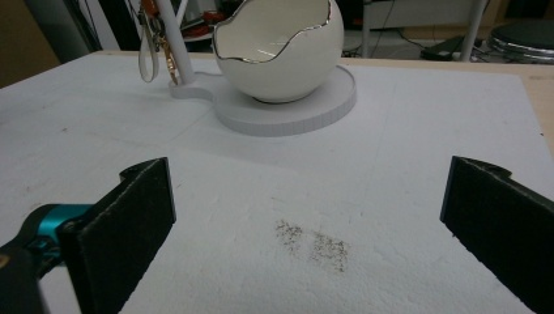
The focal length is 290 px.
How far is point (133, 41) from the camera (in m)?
1.276
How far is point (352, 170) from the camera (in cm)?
22.9
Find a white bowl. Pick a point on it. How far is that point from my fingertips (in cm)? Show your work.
Where the fingertips would meet: pixel (299, 173), depth ≈ 11.2 cm
White bowl: pixel (264, 28), depth ≈ 33.5 cm
Forward = object depth - fingertip depth = 33.5 - 11.2 = 22.3 cm
Right of the fingertips ≈ -2.3 cm
Down from the fingertips ≈ -15.8 cm
Total distance = √(forward² + right² + down²) = √(22.3² + (-2.3)² + (-15.8)²) = 27.4 cm
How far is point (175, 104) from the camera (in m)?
0.371
